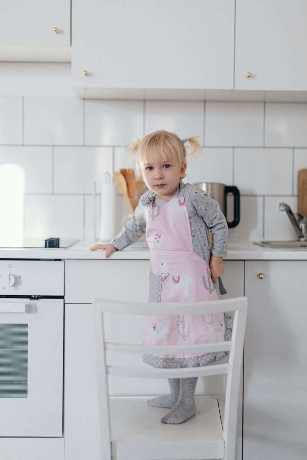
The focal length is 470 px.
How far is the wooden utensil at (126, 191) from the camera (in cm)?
180.9
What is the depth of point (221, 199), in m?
1.866
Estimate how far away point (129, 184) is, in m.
1.814
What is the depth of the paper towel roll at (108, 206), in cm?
174.6
